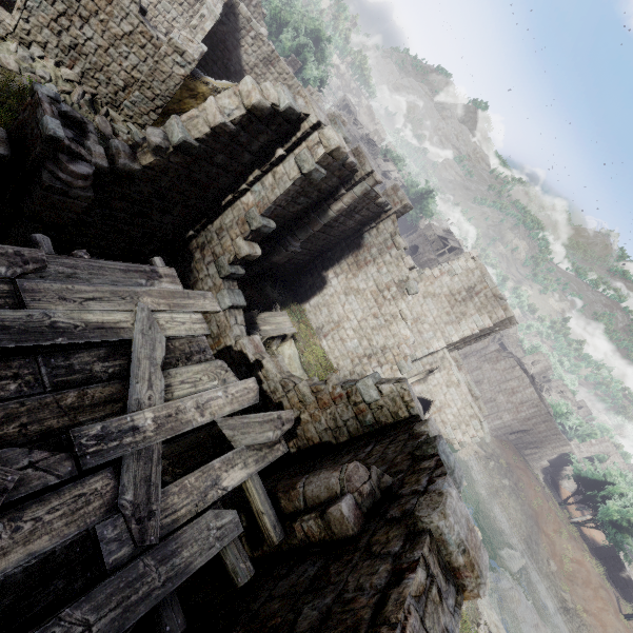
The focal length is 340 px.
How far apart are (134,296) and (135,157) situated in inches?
255

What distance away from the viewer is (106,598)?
2.57 meters

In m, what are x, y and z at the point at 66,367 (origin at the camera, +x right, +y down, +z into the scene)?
(-2.37, 0.48, 3.24)

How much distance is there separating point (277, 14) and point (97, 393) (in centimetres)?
6850

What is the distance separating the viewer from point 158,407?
361 centimetres

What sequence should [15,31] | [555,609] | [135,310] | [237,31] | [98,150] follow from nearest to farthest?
[135,310] < [98,150] < [15,31] < [237,31] < [555,609]

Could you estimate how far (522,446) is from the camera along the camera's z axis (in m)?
47.5

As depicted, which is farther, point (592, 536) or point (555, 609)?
point (592, 536)

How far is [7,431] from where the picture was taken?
8.78ft

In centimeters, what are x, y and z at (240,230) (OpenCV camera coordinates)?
(-254, -291, 1131)

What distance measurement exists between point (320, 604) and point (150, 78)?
19.0 metres

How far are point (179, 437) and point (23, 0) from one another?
1885 centimetres

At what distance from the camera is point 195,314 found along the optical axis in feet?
16.2

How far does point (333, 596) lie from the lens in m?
2.94

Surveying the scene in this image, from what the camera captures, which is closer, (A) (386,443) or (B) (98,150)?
(A) (386,443)

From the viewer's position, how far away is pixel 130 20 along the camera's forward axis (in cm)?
1347

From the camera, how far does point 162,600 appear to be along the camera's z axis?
2.88 meters

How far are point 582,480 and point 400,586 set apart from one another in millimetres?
61789

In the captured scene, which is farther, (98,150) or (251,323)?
(251,323)

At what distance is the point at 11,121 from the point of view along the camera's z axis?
1139 cm

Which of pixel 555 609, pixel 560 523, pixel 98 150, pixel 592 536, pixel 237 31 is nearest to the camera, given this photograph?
pixel 98 150

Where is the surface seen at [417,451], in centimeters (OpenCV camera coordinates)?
(163, 217, 544)

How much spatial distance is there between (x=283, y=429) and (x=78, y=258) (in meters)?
3.31
